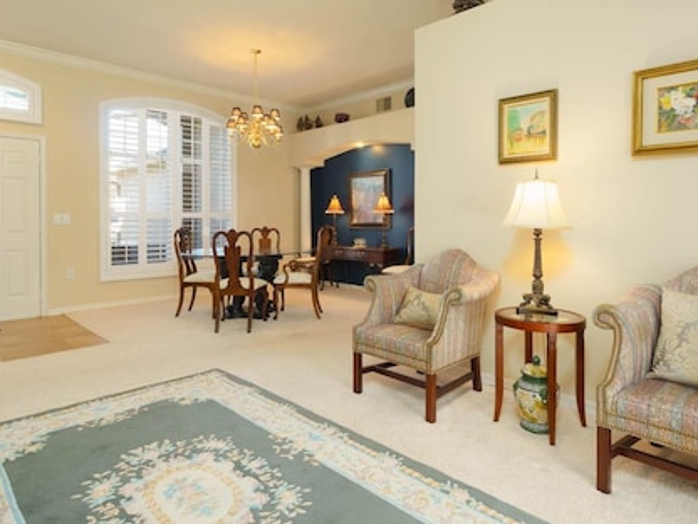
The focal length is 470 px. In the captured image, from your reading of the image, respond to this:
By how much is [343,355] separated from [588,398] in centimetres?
187

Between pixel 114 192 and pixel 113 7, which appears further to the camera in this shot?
pixel 114 192

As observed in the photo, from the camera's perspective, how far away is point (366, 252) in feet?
23.3

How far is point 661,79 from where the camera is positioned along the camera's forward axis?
2.42 m

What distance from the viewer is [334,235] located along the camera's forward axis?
7.96m

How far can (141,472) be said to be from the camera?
2.21 m

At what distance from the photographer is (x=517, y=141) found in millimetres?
3055

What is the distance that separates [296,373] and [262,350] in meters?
0.72

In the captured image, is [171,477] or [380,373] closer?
[171,477]

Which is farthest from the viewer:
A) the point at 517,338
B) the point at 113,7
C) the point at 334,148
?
the point at 334,148

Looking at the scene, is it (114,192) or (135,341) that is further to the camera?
(114,192)

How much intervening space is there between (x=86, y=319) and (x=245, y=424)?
11.9 feet

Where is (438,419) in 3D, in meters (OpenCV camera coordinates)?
(0.52, 0.90, 2.78)

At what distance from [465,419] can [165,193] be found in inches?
209

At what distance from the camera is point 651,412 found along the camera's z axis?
1.91m

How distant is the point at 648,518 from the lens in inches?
73.7

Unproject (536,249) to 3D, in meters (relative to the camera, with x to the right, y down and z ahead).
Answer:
(1.10, -0.08, 2.72)

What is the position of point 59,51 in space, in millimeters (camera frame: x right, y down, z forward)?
(-3387, -2479, 5323)

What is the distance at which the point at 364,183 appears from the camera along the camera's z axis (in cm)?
752

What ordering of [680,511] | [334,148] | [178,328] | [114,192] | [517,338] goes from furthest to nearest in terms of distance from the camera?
[334,148] > [114,192] > [178,328] > [517,338] > [680,511]

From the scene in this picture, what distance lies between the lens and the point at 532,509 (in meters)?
1.93

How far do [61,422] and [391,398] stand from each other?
75.8 inches

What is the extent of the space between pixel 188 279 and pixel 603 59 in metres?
4.41
